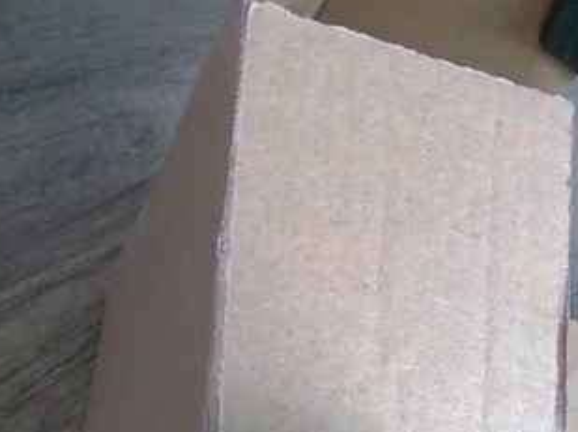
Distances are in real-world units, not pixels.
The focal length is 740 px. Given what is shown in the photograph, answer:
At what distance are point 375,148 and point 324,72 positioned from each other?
0.013 metres

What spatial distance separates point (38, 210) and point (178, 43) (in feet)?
0.328

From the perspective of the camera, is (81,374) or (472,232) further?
(81,374)

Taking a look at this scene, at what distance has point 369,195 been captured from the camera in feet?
0.341

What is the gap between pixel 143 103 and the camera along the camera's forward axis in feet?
0.978

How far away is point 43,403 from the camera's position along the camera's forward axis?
24.2 cm

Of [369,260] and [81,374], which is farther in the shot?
[81,374]

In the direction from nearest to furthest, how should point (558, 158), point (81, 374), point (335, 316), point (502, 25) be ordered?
point (335, 316) → point (558, 158) → point (502, 25) → point (81, 374)

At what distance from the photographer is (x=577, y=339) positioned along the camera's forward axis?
40.4 centimetres

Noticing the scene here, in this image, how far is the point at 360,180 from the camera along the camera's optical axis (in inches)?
4.09

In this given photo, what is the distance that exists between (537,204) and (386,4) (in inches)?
2.20

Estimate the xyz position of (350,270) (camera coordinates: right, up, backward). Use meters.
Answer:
(0.008, -0.007, -0.099)

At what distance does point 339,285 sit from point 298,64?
32 mm

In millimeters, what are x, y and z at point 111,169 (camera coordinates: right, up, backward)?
(-68, 18, -282)

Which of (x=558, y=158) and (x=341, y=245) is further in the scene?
(x=558, y=158)

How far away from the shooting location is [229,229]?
9.4 cm

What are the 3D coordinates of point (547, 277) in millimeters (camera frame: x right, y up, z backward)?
(40, -10, -113)

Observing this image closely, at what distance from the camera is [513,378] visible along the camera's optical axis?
0.347ft

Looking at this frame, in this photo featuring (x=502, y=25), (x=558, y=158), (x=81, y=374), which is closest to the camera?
(x=558, y=158)

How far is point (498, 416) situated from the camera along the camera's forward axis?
0.103 meters

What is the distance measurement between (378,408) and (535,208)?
0.043m

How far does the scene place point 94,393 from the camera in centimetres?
23.6
